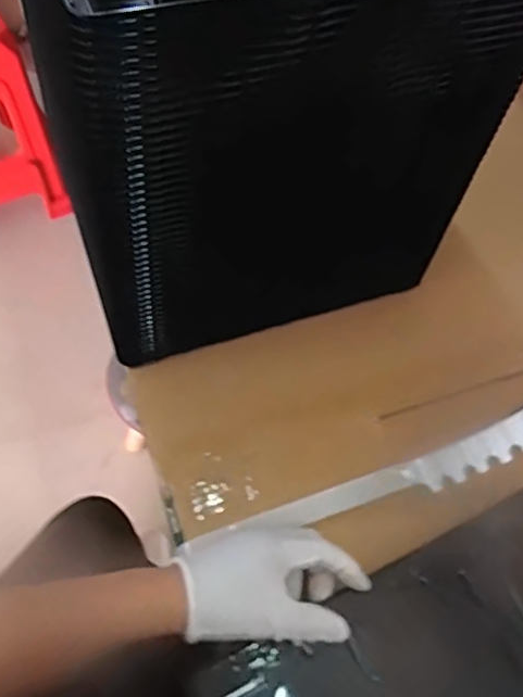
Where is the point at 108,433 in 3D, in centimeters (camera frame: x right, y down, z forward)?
(-32.7, 17.7, 140.0)

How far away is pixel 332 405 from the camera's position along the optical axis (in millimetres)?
646

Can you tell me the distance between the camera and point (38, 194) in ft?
5.260

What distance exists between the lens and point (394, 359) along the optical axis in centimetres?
67.4

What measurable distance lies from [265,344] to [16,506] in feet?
3.043

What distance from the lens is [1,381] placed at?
1.452m

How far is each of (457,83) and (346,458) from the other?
1.135ft

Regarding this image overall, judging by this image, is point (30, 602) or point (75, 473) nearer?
point (30, 602)

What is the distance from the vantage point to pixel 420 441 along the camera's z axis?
635 mm

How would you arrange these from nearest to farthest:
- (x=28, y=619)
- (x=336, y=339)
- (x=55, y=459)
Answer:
(x=28, y=619) → (x=336, y=339) → (x=55, y=459)

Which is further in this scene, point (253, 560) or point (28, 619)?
point (253, 560)

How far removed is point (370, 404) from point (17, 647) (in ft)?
1.207

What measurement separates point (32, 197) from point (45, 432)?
2.036 feet

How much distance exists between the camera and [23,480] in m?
1.371

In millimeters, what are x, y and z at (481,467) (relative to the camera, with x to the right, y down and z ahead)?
(177, 93, 547)

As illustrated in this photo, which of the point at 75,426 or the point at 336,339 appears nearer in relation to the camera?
the point at 336,339

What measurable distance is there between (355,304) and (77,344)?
0.920m

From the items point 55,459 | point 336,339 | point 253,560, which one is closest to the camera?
point 253,560

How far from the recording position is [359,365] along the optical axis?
667 millimetres

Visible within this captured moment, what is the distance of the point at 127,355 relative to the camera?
0.621 m

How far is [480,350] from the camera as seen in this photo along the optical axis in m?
0.685

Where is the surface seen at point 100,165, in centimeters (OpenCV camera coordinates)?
(-13.4, -15.2, 51.7)

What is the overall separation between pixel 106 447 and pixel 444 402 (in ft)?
2.989
